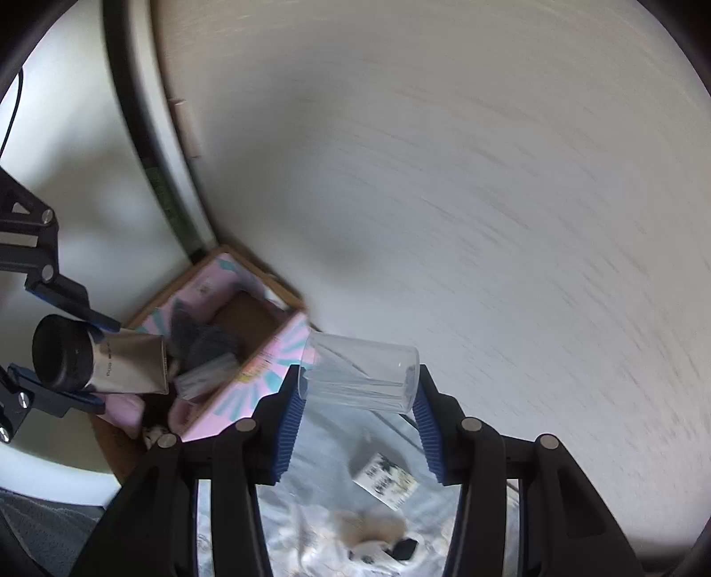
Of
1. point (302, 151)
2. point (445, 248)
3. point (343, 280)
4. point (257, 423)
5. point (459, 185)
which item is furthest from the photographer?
point (343, 280)

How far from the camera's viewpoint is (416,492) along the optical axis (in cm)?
24.2

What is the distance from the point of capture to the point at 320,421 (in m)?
0.292

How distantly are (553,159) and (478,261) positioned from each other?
0.060 meters

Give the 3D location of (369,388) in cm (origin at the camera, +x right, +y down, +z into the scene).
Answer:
(0.6, 3.6, 10.3)

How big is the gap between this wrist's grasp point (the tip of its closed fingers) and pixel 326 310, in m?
0.150

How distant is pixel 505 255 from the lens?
101 mm

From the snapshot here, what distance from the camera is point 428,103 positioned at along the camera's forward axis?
0.275 feet

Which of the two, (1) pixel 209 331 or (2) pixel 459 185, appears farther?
(1) pixel 209 331

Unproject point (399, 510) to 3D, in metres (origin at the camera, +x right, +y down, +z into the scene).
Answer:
(0.050, 0.233, 0.227)

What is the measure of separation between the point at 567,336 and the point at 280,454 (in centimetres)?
12.5

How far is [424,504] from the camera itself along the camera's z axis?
23.4 cm

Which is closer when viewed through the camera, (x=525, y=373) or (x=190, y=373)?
(x=525, y=373)

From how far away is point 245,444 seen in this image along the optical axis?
0.065 m

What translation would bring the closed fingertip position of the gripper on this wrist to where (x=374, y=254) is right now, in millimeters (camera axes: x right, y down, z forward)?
(12, -63, 40)

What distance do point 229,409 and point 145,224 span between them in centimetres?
25.0

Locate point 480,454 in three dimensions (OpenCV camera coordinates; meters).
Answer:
(0.034, 0.042, 0.059)

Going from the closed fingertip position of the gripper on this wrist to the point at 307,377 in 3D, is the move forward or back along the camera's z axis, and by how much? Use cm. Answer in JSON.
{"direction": "back", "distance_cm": 2.3}

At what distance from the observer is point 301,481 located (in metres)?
0.250

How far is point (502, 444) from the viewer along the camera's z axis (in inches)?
2.40

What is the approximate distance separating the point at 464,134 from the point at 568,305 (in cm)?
8.1

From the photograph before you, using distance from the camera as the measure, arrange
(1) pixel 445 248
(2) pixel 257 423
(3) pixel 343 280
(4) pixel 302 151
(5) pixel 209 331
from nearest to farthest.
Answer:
1. (2) pixel 257 423
2. (1) pixel 445 248
3. (4) pixel 302 151
4. (3) pixel 343 280
5. (5) pixel 209 331

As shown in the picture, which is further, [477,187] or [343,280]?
[343,280]

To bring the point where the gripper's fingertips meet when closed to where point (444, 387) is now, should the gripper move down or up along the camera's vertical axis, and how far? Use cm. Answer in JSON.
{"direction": "down", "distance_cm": 3.5}

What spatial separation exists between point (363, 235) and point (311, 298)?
13.1cm

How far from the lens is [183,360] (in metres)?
0.286

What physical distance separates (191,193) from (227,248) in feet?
0.303
